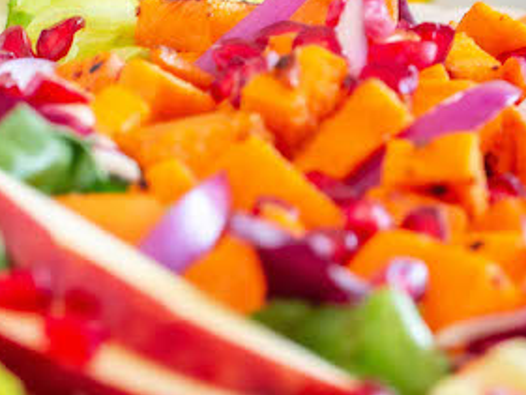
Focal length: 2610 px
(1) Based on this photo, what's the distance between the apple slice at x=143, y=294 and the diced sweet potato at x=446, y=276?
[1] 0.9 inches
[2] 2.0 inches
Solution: 2
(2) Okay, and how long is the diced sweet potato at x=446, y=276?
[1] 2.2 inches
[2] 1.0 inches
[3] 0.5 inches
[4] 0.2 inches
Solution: 2
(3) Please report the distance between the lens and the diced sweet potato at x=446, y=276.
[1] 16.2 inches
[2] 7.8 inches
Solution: 1
